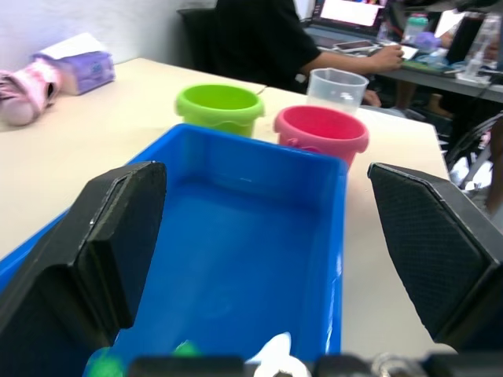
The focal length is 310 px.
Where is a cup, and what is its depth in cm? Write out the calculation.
Pixel: (338, 89)
Opposite edges: (309, 83), (362, 96)
Size in pixels = √((362 - 309)² + (96 - 83)²) = 55 px
Actual size ≈ 9.2 cm
Distance from the camera = focal length · actual size / size in pixels = 310 · 9.2 / 55 = 51.9 cm
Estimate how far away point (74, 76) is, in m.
0.59
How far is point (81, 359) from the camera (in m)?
0.06
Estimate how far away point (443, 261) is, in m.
0.07
